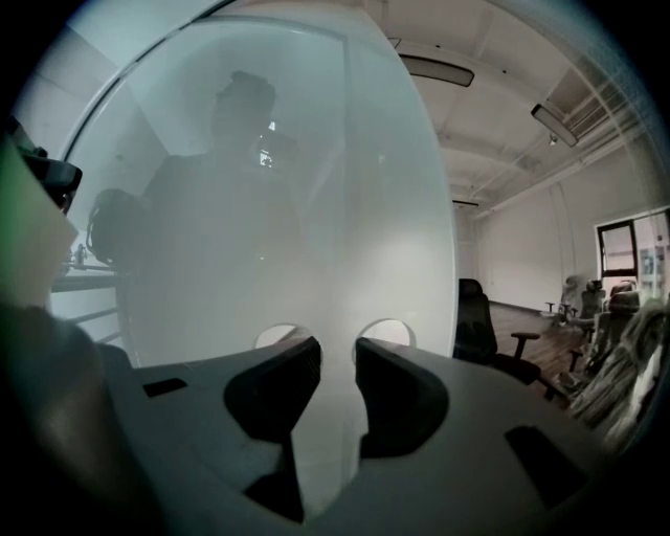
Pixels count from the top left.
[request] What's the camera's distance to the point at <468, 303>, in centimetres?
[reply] 119.9
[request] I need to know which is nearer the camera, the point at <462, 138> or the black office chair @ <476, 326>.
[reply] black office chair @ <476, 326>
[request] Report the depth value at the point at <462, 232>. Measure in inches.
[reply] 157.6
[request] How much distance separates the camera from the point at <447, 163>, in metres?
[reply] 2.757
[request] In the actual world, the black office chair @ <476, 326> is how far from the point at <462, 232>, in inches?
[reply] 164.9
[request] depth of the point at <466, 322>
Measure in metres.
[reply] 1.128
